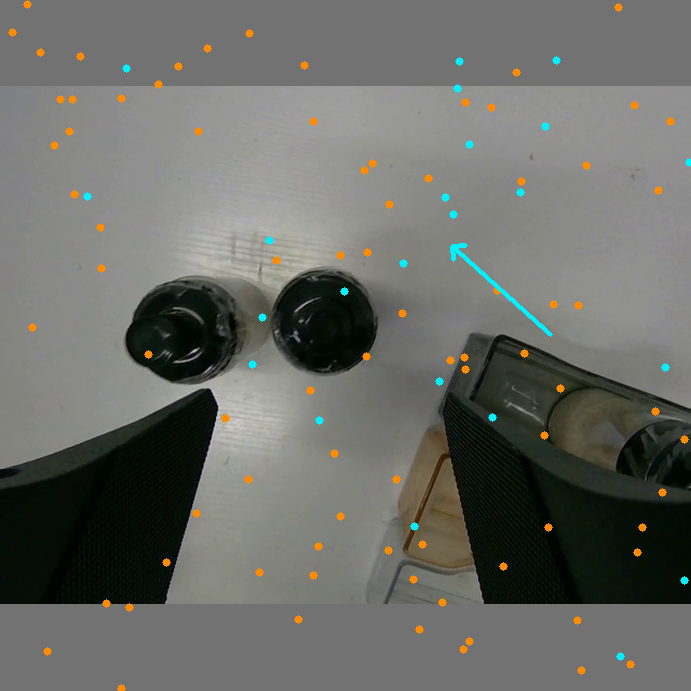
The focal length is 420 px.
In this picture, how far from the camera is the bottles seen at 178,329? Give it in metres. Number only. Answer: 0.201
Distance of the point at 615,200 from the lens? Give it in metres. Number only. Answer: 0.316
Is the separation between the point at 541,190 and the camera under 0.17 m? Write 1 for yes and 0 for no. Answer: 0
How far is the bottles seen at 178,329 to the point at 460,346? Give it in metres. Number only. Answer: 0.214
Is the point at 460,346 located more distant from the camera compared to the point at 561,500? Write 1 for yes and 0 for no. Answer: 1
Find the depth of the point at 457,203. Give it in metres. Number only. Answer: 0.316
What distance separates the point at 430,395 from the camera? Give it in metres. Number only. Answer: 0.336
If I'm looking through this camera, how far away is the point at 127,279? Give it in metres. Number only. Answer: 0.322
